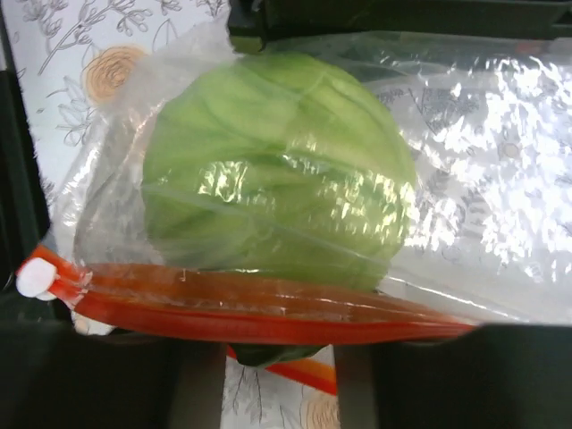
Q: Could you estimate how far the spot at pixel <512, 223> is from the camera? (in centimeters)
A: 17.6
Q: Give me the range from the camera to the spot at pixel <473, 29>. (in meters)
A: 0.082
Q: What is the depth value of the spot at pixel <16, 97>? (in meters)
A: 0.197
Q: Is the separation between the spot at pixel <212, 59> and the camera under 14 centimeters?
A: No
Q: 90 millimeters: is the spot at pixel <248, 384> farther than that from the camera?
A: Yes
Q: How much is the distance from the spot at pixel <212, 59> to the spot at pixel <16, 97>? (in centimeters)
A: 11.4
